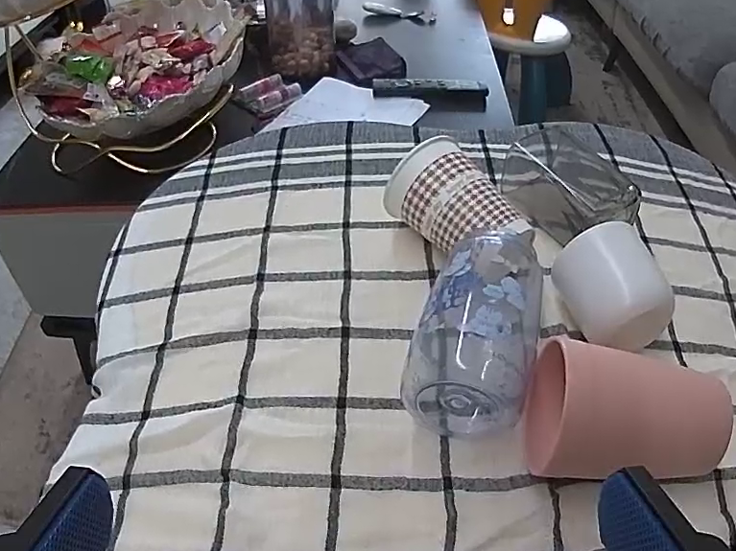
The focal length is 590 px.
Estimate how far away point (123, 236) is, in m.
0.46
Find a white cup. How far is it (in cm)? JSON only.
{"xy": [617, 283], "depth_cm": 33.5}
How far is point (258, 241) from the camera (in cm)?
44.4
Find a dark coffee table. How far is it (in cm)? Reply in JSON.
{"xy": [455, 37], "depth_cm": 92.8}
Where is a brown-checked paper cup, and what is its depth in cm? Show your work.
Position in the image: (449, 196)
Endpoints: (420, 236), (488, 176)
Apparent size = sqrt((488 - 420)^2 + (236 - 176)^2) = 91 px
Real size: about 6.3 cm
Distance from the camera = focal length * real size / apparent size = 590 * 6.3 / 91 = 40.8 cm
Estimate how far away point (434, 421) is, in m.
0.32
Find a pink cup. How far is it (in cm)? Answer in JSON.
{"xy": [627, 422], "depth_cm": 26.6}
